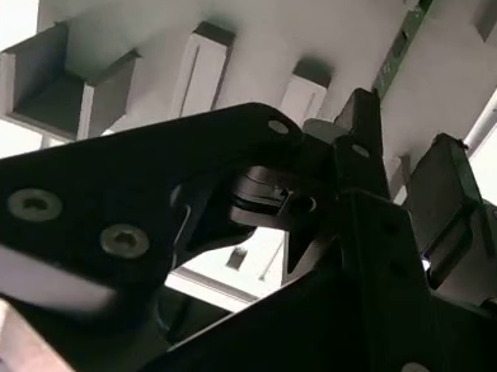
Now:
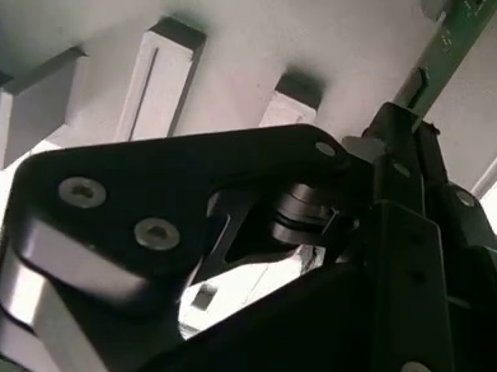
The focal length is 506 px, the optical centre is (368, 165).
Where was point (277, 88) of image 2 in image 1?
[294, 72]
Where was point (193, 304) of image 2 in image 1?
[228, 264]
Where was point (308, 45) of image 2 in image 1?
[316, 37]
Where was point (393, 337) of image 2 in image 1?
on the gripper
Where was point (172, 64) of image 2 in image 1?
[211, 58]
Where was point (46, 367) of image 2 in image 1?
on the gripper
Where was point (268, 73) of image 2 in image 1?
[286, 61]
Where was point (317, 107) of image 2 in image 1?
[327, 85]
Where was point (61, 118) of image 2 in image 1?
[123, 109]
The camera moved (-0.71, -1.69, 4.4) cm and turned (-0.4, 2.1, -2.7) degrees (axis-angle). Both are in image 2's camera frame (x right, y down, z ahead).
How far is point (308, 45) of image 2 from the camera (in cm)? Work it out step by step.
In image 1: (316, 37)
Lens distortion: small
Corrected for the turn = (316, 37) rotated by (0.4, -2.1, 2.7) degrees = (303, 30)
Shift in y = 30 - 45 = -15 px
Pixels from centre = 30 - 165 = -135 px
Depth = (focal length · move down - pixels from centre · move ahead) / shift = (506 · (-1.69) - (-135) · 4.4) / (-15) = (-855.14 - (-594)) / (-15) = -261.14 / (-15) = 17.4 cm
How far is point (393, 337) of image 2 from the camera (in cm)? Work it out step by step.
In image 1: it moves with the camera, so can't triangulate
Estimated depth ≈ 7.0 cm
